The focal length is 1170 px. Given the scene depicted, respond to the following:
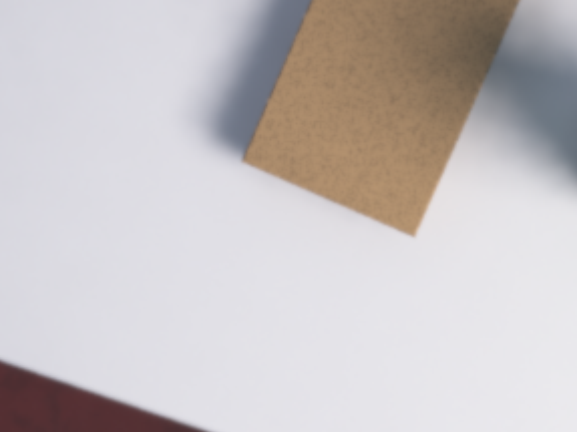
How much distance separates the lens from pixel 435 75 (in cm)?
46.0

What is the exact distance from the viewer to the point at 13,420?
53.32 inches

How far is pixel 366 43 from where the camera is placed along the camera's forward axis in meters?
0.46

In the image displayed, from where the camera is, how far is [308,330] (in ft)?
1.62

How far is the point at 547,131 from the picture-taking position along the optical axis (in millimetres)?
483

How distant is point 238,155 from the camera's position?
495 mm

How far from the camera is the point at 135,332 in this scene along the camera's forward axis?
50.1cm

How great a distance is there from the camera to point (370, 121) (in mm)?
463

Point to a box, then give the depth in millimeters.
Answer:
(391, 55), 462 millimeters

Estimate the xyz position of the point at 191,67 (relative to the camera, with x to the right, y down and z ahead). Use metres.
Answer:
(-0.040, -0.063, 0.496)
